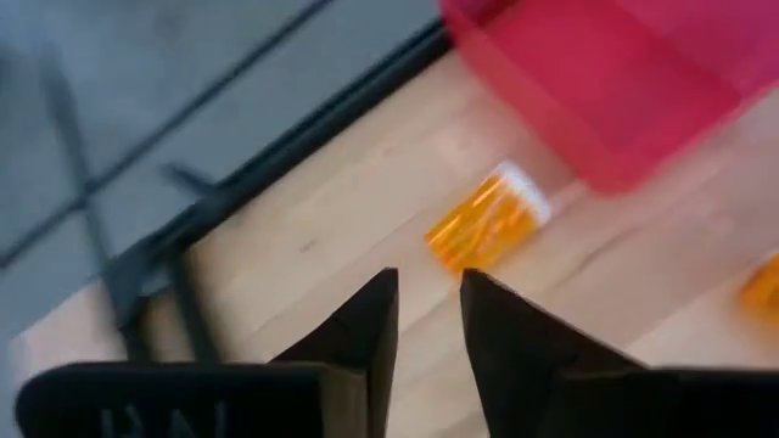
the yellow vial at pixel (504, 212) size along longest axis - 0.07m
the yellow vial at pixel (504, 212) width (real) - 0.04m
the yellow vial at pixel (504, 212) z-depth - 0.23m
